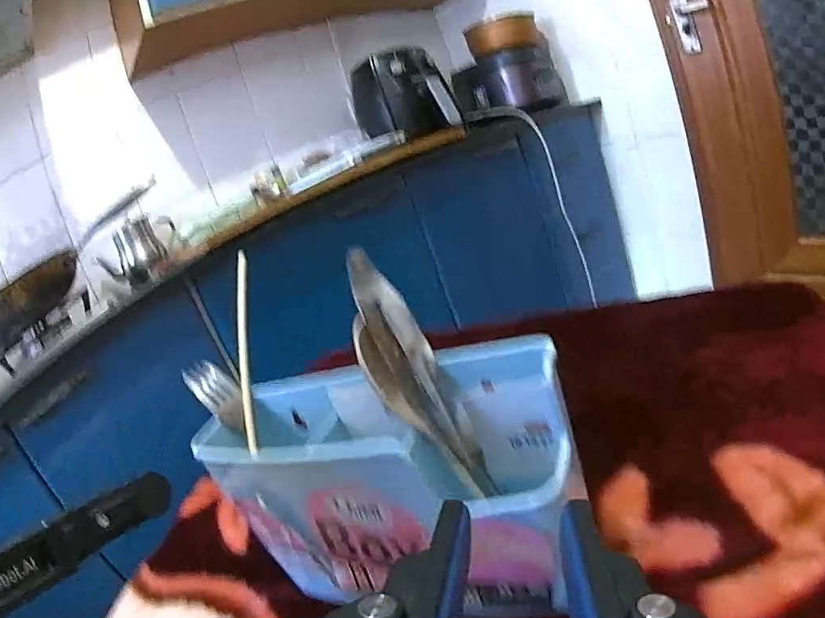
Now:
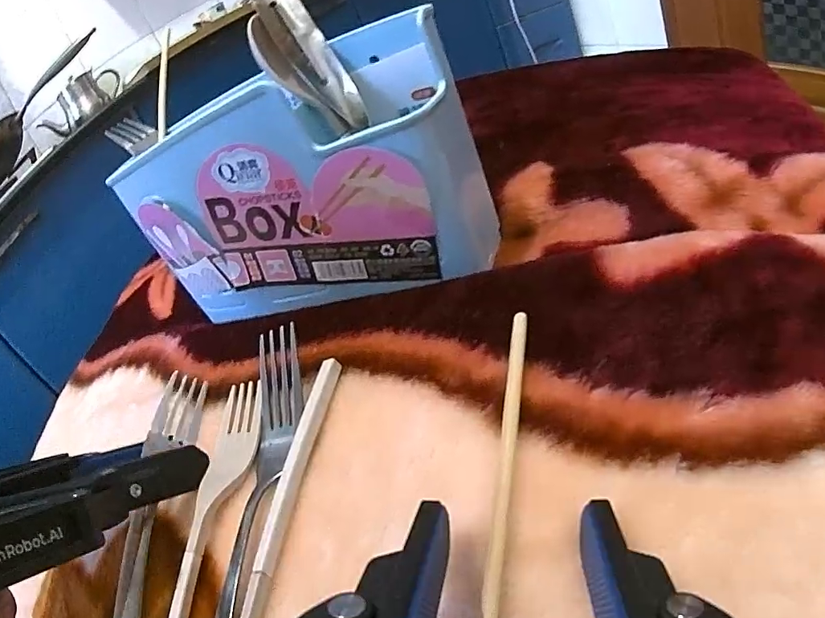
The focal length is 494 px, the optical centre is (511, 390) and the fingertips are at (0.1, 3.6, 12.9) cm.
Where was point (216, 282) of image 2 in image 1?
[317, 574]
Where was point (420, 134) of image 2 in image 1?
[551, 511]
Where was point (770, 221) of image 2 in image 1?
out of view
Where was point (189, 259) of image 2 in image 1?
[288, 548]
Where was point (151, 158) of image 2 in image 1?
[258, 466]
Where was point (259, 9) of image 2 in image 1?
[364, 307]
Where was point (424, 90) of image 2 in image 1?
[538, 424]
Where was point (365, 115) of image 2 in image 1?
[479, 448]
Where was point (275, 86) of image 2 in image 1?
[395, 436]
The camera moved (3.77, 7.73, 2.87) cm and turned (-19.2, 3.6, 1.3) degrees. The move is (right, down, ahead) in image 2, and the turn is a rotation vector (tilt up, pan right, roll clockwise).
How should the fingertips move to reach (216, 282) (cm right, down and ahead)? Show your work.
Same point in image 1: (317, 574)
Lens distortion: too large to triangulate
Depth by eye ≈ 23.0 cm
Right of the camera ≈ -16.1 cm
Down from the camera ≈ -5.9 cm
Offset = (right, down, depth) - fingertips = (-16.1, -5.9, 23.0) - (0.1, 3.6, 12.9) = (-16.2, -9.5, 10.1) cm
Between the fingers? no
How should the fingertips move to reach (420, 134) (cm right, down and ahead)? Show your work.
Same point in image 1: (551, 511)
Lens distortion: too large to triangulate
Depth by eye ≈ 16.4 cm
Right of the camera ≈ -3.4 cm
Down from the camera ≈ -9.6 cm
Offset = (right, down, depth) - fingertips = (-3.4, -9.6, 16.4) - (0.1, 3.6, 12.9) = (-3.5, -13.2, 3.5) cm
Between the fingers? no
